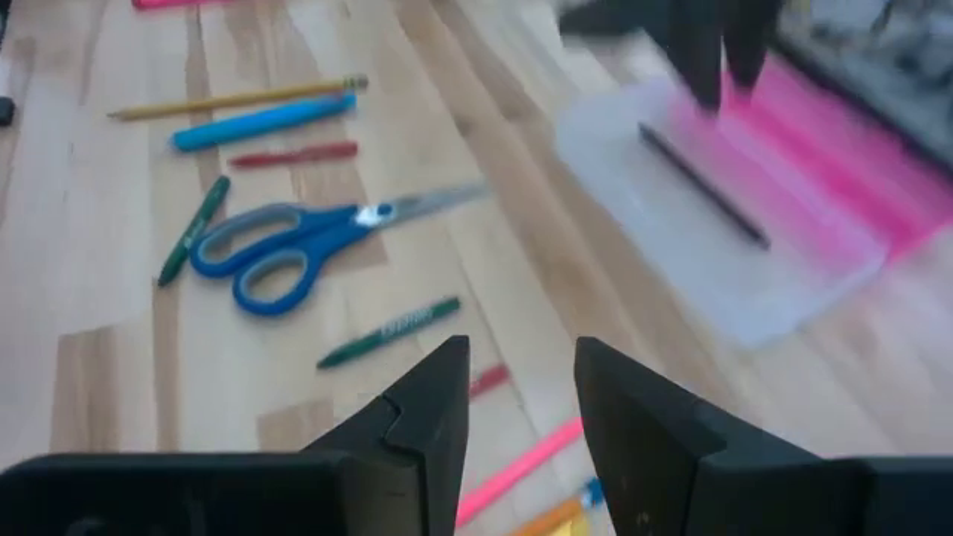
fingers to the black pen near <742, 222> forward along the gripper's axis - 0.25 meters
fingers to the yellow pencil near <355, 82> forward along the gripper's axis - 0.34 meters
fingers to the scissors near <332, 228> forward along the gripper's axis - 0.20 meters
fingers to the blue pen near <227, 131> forward along the gripper's axis - 0.26 meters
fingers to the green crayon near <176, 259> forward along the gripper's axis - 0.17 meters
the black pen near <742, 222> L-R distance from jaws - right: 0.19 meters
the blue pen near <227, 131> L/R of the gripper - left
